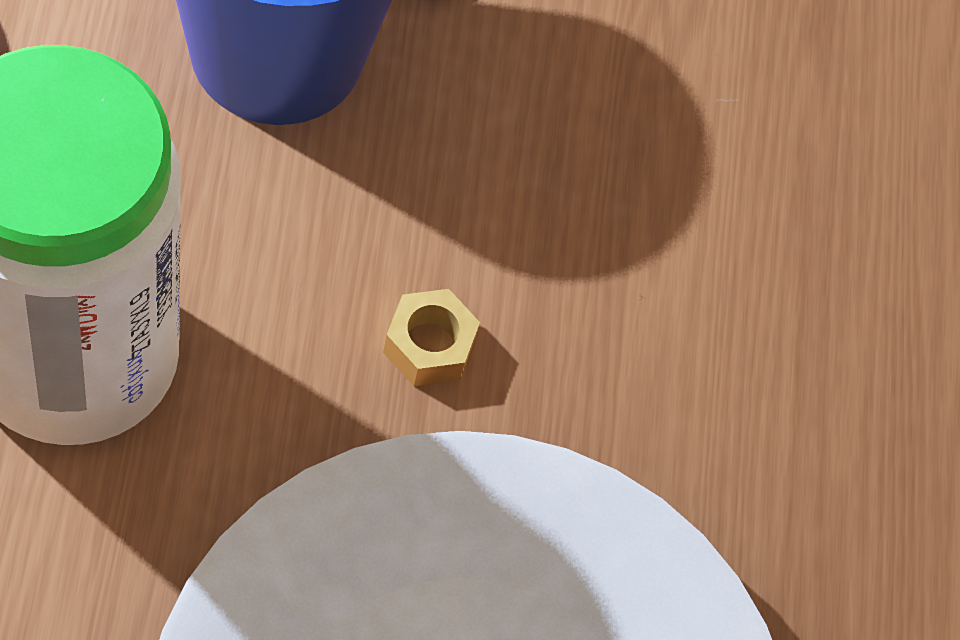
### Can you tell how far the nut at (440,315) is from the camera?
Roughly 69.8cm

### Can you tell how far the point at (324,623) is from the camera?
Roughly 65.2cm

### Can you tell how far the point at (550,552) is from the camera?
Roughly 66.7cm

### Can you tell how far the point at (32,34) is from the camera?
Roughly 73.3cm

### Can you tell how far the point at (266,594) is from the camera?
Roughly 64.6cm

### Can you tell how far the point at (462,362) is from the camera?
Roughly 68.5cm

